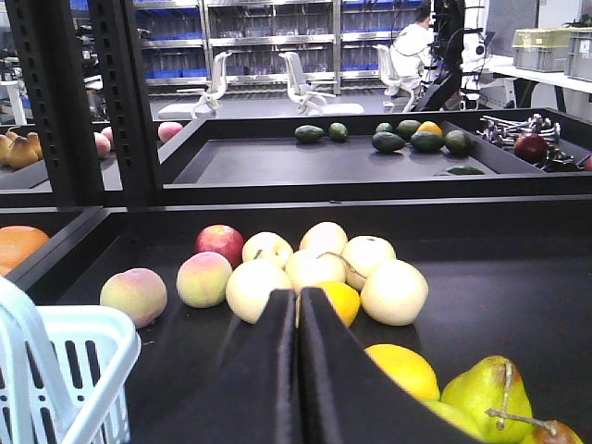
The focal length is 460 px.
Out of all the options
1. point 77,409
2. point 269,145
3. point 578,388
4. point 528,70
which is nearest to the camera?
point 77,409

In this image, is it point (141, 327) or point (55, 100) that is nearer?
point (141, 327)

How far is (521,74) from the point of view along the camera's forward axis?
256.0 centimetres

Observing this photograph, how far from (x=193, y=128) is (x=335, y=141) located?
44.9 centimetres

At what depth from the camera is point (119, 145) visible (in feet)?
2.576

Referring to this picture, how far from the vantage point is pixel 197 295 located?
1.998ft

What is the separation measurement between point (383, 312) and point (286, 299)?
1.535 ft

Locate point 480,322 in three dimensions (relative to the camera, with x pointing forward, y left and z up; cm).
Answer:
(57.7, -23.3, -14.4)

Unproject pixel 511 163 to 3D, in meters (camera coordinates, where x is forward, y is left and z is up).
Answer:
(1.070, -0.506, 0.104)

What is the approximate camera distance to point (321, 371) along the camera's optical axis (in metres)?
0.079

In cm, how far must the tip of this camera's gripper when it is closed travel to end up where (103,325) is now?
28.9

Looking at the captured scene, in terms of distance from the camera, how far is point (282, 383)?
75 mm

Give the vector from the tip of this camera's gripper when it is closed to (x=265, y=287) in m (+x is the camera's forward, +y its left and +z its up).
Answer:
(0.437, 0.034, -0.067)

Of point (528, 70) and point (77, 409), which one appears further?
point (528, 70)

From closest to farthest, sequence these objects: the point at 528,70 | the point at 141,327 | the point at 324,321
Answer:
the point at 324,321 → the point at 141,327 → the point at 528,70

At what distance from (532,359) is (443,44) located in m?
2.084

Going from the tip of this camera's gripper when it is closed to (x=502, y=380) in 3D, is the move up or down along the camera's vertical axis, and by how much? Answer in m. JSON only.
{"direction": "down", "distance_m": 0.113}

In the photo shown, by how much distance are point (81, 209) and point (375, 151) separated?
83.1 centimetres

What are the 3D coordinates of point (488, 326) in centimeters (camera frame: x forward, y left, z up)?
(56.9, -24.0, -14.6)

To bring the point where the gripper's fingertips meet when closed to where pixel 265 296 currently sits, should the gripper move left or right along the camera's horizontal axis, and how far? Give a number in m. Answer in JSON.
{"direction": "left", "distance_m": 0.034}

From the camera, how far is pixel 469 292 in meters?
0.641

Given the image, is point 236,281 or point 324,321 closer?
point 324,321

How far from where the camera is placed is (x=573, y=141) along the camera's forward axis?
1.353 m

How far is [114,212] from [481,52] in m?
1.886

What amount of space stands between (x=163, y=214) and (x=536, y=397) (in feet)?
1.963

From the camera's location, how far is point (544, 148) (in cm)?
114.0

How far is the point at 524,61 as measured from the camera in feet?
8.741
